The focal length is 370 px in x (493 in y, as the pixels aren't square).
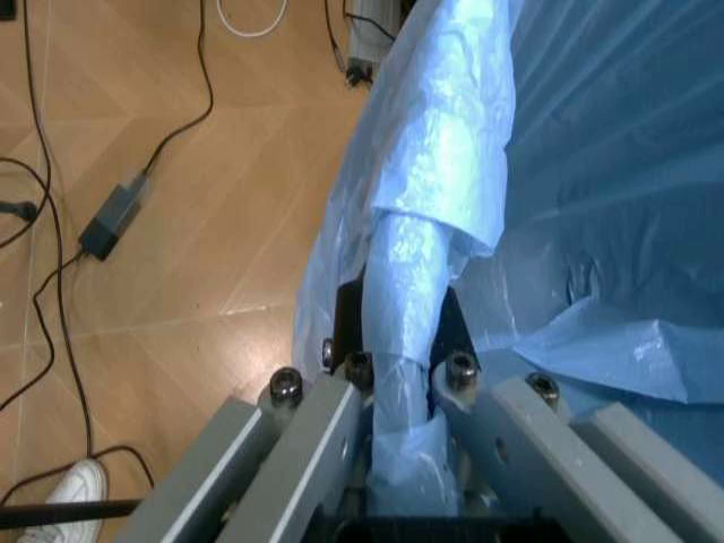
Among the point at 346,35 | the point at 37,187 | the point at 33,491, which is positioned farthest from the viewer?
the point at 346,35

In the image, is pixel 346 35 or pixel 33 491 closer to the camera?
pixel 33 491

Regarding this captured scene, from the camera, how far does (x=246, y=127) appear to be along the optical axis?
36.53 inches

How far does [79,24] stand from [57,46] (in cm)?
7.0

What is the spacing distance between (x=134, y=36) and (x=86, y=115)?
0.657ft

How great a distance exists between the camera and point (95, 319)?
2.579 ft

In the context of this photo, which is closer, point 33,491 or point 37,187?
point 33,491

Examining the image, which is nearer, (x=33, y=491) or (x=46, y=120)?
(x=33, y=491)

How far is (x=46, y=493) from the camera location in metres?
0.701

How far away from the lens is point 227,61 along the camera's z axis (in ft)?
3.153

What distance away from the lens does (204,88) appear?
3.072 feet

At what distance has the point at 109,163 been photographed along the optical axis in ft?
2.830

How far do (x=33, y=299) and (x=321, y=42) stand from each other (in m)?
0.825

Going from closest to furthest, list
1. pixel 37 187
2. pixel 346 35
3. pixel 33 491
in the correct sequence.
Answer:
pixel 33 491 → pixel 37 187 → pixel 346 35

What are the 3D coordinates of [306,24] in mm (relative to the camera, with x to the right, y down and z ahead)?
(-153, -517, 1017)

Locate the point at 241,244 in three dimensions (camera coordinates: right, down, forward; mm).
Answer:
(-281, -47, 862)

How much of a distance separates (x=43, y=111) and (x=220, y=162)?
1.391 ft

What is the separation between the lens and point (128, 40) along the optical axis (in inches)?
36.94

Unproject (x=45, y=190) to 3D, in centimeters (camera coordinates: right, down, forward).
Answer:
(-71.9, -13.8, 82.6)

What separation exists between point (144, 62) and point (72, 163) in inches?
10.07

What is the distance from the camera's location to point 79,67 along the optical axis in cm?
90.5

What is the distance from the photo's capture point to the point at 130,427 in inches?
29.60

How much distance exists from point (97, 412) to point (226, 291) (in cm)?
31.3
